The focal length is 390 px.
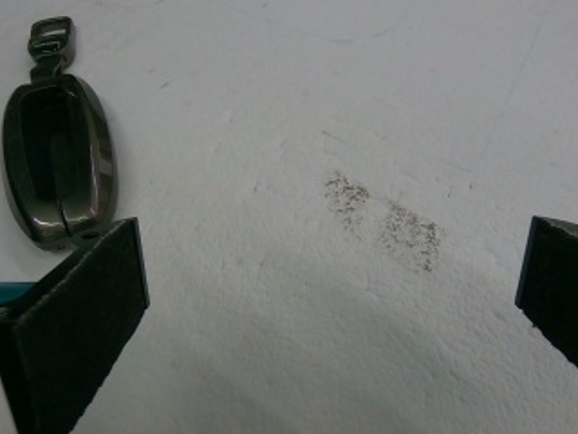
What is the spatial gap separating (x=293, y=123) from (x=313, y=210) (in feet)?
0.158

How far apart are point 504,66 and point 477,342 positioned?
0.493 ft

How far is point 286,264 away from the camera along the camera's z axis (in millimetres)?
138

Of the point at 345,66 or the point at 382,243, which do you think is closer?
the point at 382,243

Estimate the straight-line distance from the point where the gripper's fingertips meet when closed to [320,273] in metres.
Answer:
0.028

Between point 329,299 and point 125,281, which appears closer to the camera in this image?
point 125,281

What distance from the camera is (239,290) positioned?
0.438 feet

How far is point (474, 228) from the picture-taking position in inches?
5.77

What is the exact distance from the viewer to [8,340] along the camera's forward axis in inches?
2.11

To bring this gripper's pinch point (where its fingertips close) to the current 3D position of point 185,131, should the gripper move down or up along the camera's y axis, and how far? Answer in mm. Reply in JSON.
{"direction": "up", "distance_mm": 45}

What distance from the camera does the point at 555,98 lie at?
18.7cm

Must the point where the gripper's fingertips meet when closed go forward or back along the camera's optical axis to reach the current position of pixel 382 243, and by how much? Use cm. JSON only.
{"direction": "forward", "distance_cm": 3.1}

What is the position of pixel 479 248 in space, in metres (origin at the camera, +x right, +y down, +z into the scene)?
(0.069, 0.011, 0.142)

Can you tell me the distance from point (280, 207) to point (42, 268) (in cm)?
8.8

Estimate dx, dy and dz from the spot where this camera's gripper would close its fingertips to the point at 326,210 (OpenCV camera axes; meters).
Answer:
(0.006, -0.009, 0.039)

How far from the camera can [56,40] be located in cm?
19.9

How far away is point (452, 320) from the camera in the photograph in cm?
12.7

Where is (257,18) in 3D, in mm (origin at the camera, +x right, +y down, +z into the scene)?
(-18, -114, 226)

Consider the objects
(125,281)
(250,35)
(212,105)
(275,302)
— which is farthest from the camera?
(250,35)

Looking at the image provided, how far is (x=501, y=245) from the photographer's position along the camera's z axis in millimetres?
143

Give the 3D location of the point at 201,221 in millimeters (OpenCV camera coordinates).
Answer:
(-33, 2, 149)

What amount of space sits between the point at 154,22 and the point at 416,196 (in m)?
0.178

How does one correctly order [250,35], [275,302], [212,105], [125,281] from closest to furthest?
[125,281]
[275,302]
[212,105]
[250,35]

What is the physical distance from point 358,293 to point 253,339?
0.038 meters

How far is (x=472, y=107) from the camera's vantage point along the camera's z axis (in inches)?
7.23

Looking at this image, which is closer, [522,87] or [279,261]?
[279,261]

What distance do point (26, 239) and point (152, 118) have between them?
73 millimetres
